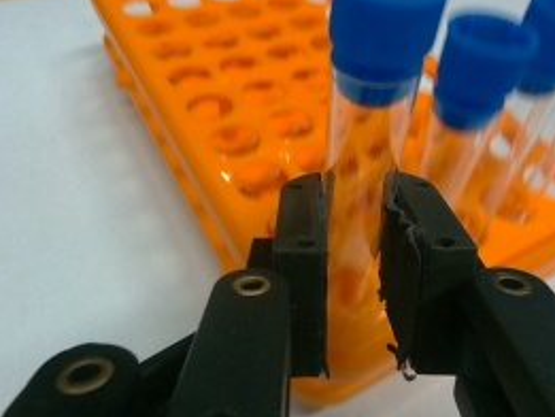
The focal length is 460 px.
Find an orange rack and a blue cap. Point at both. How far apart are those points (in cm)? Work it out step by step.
Orange rack: pixel (217, 35), depth ~ 21.6 cm
Blue cap: pixel (490, 43), depth ~ 8.6 cm
Difference in the image plane ~ 9.1 cm
Depth difference = 21.6 - 8.6 = 13.0 cm
Distance = sqrt(difference in the image plane**2 + depth difference**2) = sqrt(9.1**2 + 13.0**2) = 15.9 cm
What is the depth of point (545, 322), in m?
0.06
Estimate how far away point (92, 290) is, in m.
0.17
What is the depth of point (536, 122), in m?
0.11
